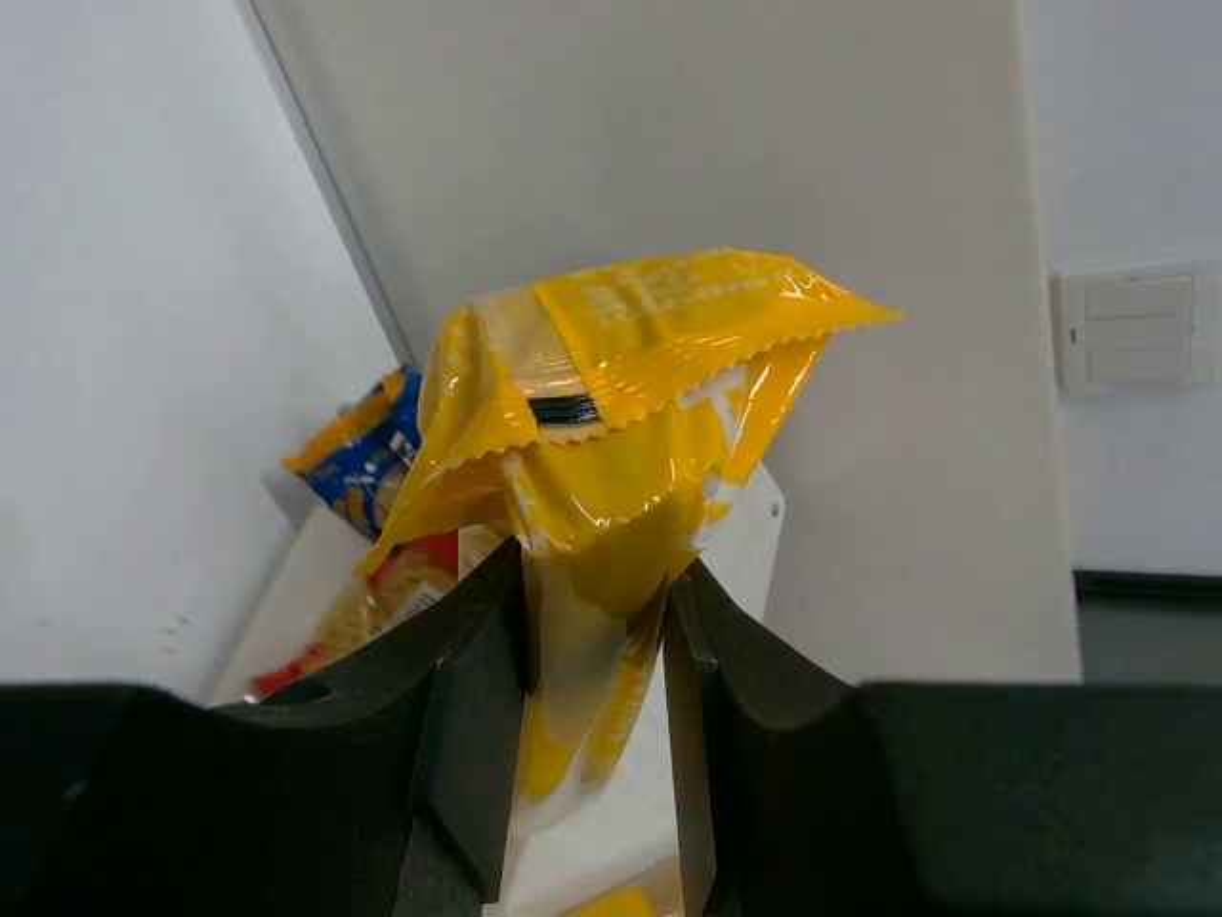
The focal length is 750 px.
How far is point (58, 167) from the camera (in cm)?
50.2
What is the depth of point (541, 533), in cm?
10.2
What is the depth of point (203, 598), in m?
0.57
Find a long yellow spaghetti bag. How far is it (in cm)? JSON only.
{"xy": [604, 405], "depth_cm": 10.3}
